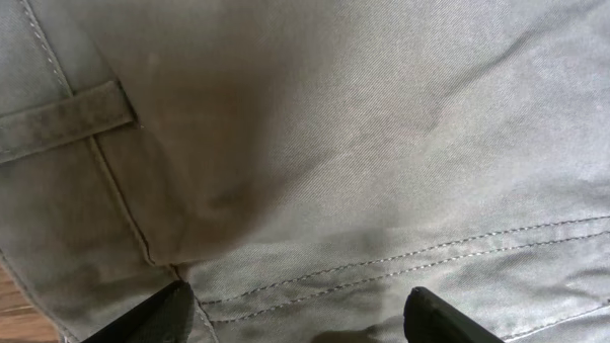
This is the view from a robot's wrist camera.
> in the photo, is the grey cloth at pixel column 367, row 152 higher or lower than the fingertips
higher
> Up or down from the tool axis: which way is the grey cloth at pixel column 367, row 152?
up
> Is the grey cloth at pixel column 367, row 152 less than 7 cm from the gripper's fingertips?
yes
